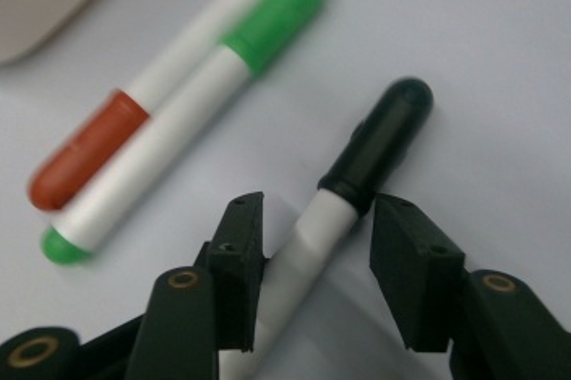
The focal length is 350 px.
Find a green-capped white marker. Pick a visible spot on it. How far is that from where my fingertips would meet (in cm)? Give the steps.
Where the fingertips would meet: pixel (311, 222), depth ≈ 11.2 cm
Green-capped white marker: pixel (268, 28), depth ≈ 11.8 cm
Forward = object depth - fingertip depth = 11.8 - 11.2 = 0.6 cm
Right of the fingertips ≈ -1.4 cm
Down from the fingertips ≈ -6.5 cm
Total distance = √(forward² + right² + down²) = √(0.6² + (-1.4)² + (-6.5)²) = 6.7 cm
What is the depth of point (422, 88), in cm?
11.0
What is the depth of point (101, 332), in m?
0.112
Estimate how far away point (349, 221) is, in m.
0.104
